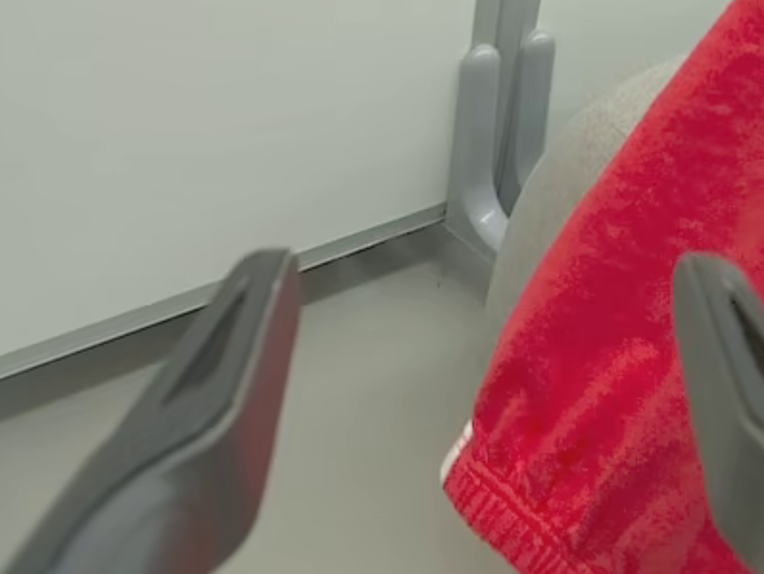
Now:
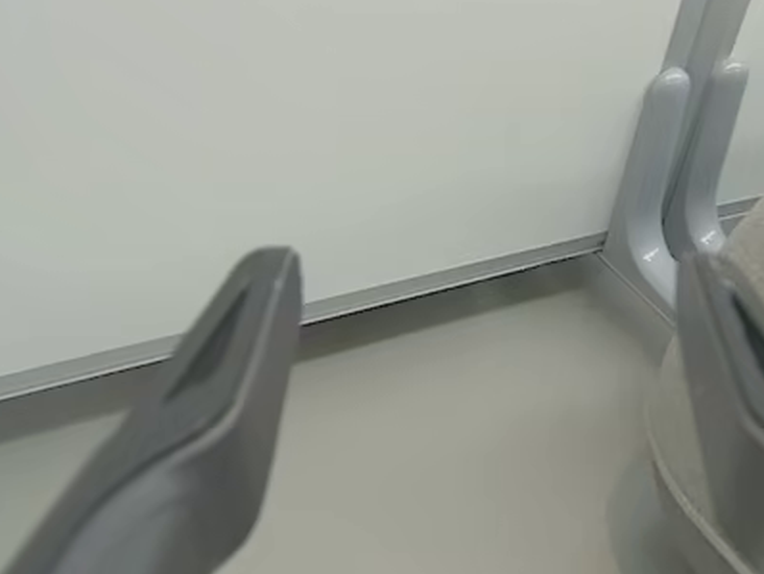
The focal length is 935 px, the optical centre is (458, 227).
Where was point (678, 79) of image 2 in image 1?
[488, 54]
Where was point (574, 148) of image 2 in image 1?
[400, 127]
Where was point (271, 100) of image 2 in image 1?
[94, 112]
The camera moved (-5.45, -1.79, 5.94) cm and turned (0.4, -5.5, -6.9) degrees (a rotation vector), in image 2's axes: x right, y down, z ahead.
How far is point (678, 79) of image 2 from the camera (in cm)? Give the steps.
In image 1: (488, 54)
Lens distortion: small
With the camera's turn undone = (488, 54) rotated by (-0.4, 5.5, 6.9) degrees = (599, 70)
Shift in x = 599 - 678 = -79 px
Pixels from centre = 599 - 458 = 141 px
Depth = (focal length * move right - pixels from centre * move ahead) / shift = (935 * (-5.45) - 141 * 5.94) / (-79) = (-5095.75 - 837.54) / (-79) = -5933.29 / (-79) = 75.1 cm
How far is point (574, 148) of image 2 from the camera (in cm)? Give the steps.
In image 1: (400, 127)
Lens distortion: small
With the camera's turn undone = (400, 127) rotated by (-0.4, 5.5, 6.9) degrees = (502, 133)
Shift in x = 502 - 574 = -72 px
Pixels from centre = 502 - 458 = 44 px
Depth = (focal length * move right - pixels from centre * move ahead) / shift = (935 * (-5.45) - 44 * 5.94) / (-72) = (-5095.75 - 261.36) / (-72) = -5357.11 / (-72) = 74.4 cm
